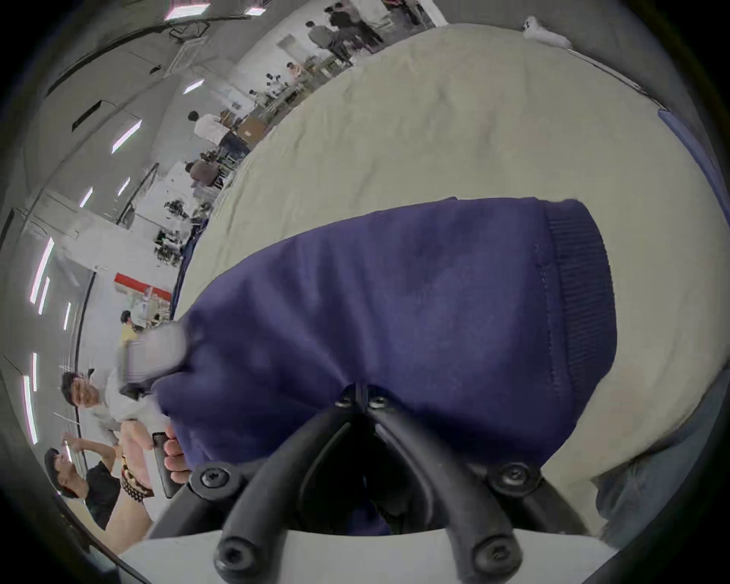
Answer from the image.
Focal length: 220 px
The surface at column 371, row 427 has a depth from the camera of 7.8 centimeters.
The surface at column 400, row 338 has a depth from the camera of 11.0 centimeters.
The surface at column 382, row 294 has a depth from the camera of 12.0 centimeters.
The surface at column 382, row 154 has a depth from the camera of 19.0 centimeters.
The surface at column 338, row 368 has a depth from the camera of 12.2 centimeters.
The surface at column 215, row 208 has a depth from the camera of 83.5 centimeters.
